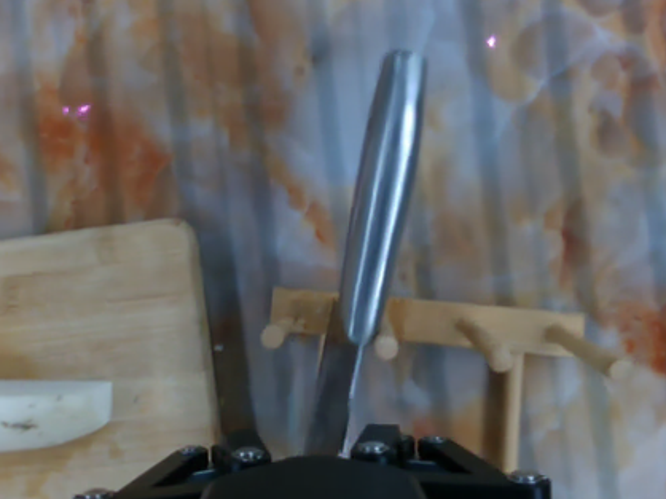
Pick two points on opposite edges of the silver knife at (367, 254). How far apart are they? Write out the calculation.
Real span ≈ 2.0 cm
Edges: (345, 250), (393, 260)
Span in the image = √((393 - 345)² + (260 - 250)²) = 49 px
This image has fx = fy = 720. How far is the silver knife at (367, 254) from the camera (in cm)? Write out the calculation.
Depth = focal length · real span / span in the image = 720 · 2.0 / 49 = 29.4 cm
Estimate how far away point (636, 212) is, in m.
0.370
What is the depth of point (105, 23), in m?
0.387
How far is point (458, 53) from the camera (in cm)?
37.6
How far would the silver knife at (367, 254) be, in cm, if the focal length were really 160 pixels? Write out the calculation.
Depth = focal length · real span / span in the image = 160 · 2.0 / 49 = 6.5 cm
